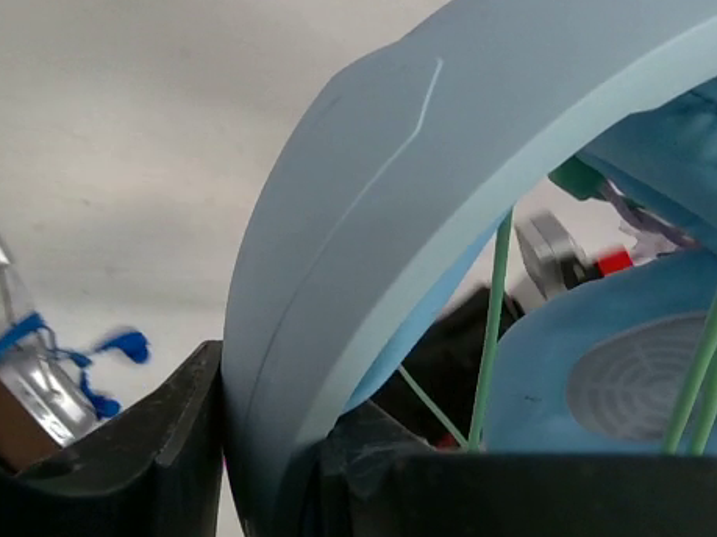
Query: How much farther away does pixel (205, 211) sit than pixel (628, 175) (millimeters)? Just the number.
Result: 247
Query: In this picture, how far from the camera is pixel (550, 405) (millimeters)? Just the number.
Result: 192
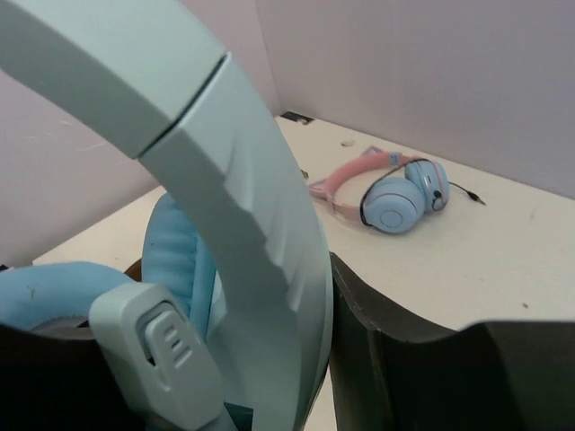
Query: How much farther away does pixel (296, 126) sit than pixel (426, 307) (millimeters)? Just the number.
Result: 442
Query: In this picture, how far from the camera is pixel (322, 179) (millimeters)? Just the number.
Result: 651
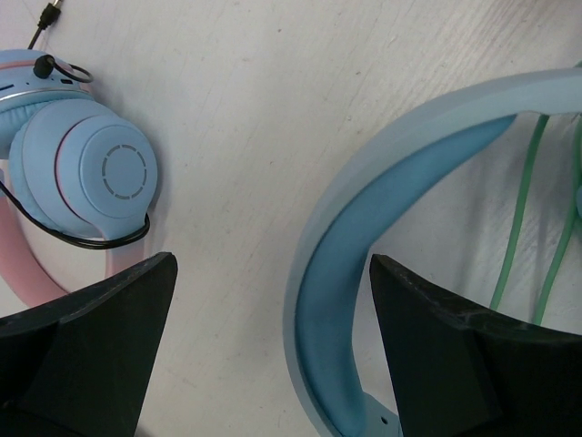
Query: How much farther away does pixel (232, 103) sit than pixel (128, 421) (millimeters)? Just the number.
Result: 121
Query: In this picture, how far from the camera is pixel (68, 241) (millimeters)? Just the number.
Result: 219
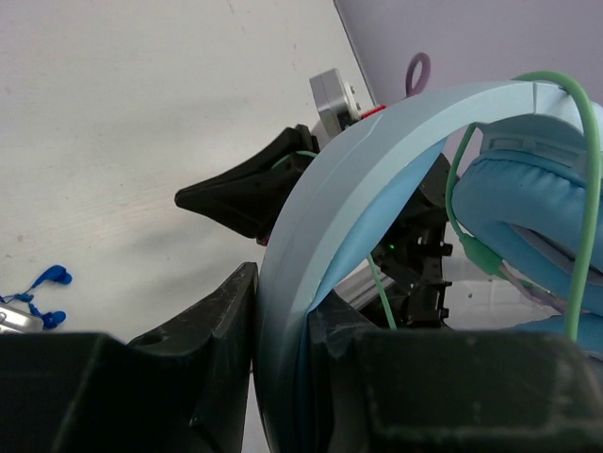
Query: How much farther away does pixel (528, 170) sit than pixel (200, 310) (millimeters)? Just the number.
Result: 48
Query: In this picture, how far from the camera is pixel (139, 321) (millimeters)? Just the number.
Result: 403
